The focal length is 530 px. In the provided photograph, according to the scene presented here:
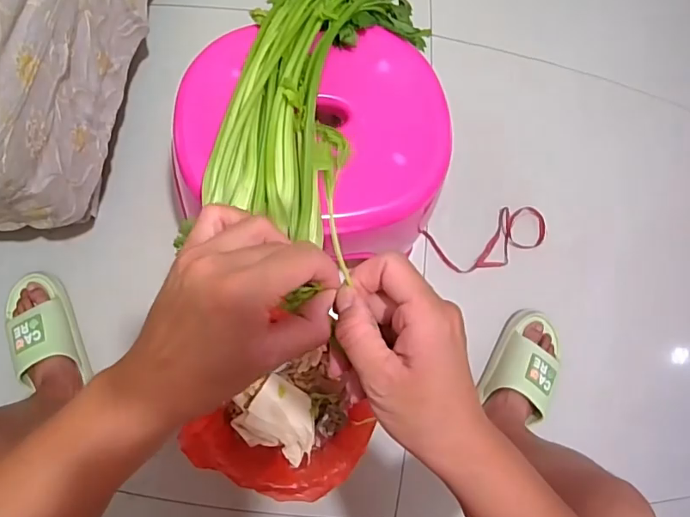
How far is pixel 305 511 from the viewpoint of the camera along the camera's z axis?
73.4cm

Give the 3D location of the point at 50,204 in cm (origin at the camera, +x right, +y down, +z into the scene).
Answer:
(-33.5, -6.2, 53.6)

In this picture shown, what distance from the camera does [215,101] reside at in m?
0.512

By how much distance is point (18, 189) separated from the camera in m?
0.462

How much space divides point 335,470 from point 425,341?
1.186ft

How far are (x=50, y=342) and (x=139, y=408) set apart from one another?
1.622 feet

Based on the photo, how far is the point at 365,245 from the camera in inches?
23.54

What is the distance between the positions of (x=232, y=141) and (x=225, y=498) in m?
0.524

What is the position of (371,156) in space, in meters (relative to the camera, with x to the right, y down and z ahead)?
(0.028, -0.103, 0.531)

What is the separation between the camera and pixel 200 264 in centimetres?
23.6

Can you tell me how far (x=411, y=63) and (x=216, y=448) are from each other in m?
0.479

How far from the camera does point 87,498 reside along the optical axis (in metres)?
0.221

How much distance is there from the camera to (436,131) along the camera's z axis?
54.6cm

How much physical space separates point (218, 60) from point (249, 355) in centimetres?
38.7

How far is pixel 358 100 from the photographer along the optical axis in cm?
53.9

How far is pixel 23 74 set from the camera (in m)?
0.409

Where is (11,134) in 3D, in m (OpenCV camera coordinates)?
(-0.311, -0.118, 0.416)
